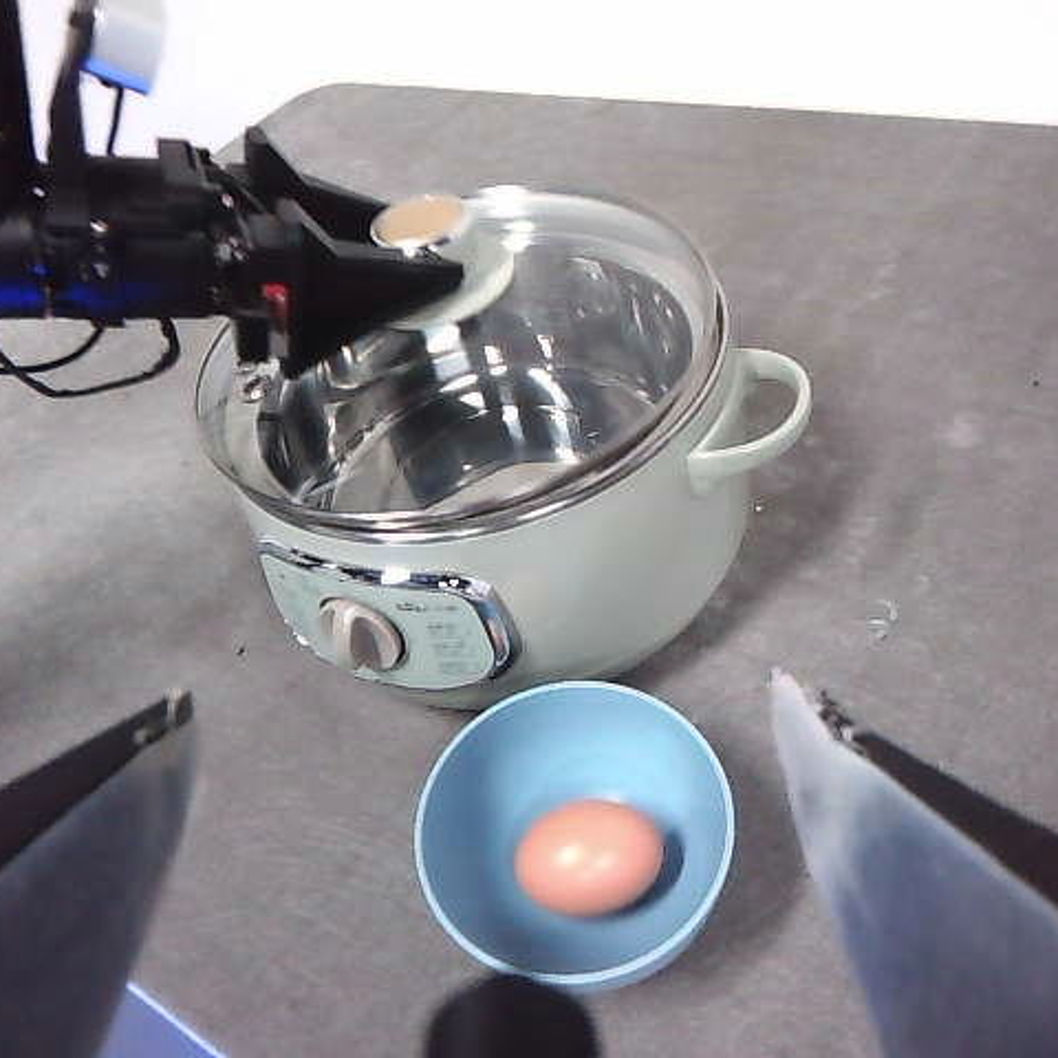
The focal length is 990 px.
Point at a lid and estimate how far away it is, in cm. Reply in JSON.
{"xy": [510, 397], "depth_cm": 53.3}
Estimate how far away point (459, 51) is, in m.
0.948
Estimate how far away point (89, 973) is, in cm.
10.1
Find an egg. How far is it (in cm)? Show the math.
Position in the image: (589, 858)
Edge pixels: (516, 857), (662, 857)
Apparent span = 662 - 516 = 146 px
Actual span ≈ 5.8 cm
Distance = focal length × actual span / apparent span = 990 × 5.8 / 146 = 39.3 cm
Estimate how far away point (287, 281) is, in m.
0.380
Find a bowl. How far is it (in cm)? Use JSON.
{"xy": [558, 743], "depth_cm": 42.1}
